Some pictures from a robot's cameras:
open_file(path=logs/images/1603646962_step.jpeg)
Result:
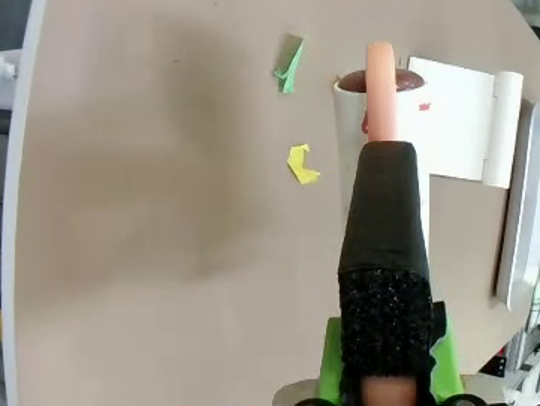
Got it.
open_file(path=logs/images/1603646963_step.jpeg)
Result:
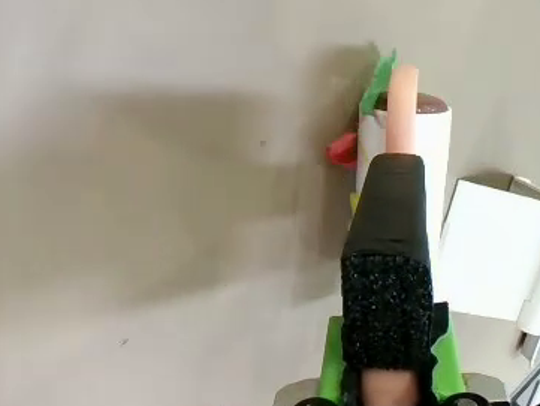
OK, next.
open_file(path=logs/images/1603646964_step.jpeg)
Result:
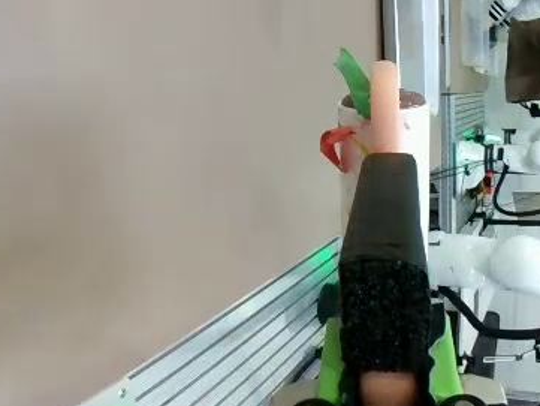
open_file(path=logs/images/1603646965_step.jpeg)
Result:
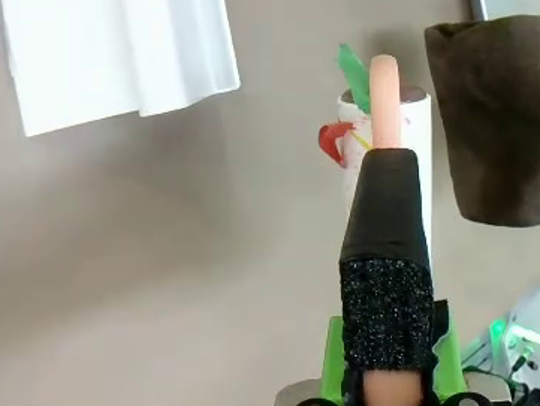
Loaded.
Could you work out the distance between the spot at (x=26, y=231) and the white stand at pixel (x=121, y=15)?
14.4cm
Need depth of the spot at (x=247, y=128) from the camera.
38.9cm
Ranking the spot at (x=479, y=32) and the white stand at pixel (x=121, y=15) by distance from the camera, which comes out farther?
the spot at (x=479, y=32)
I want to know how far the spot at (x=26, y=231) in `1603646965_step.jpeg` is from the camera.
31.2cm
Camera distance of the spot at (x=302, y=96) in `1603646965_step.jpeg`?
41.3cm
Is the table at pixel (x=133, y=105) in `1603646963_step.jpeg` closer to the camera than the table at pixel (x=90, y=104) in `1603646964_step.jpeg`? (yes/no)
yes
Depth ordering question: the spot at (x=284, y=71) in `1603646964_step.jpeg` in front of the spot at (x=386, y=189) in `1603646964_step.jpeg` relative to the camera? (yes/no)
no
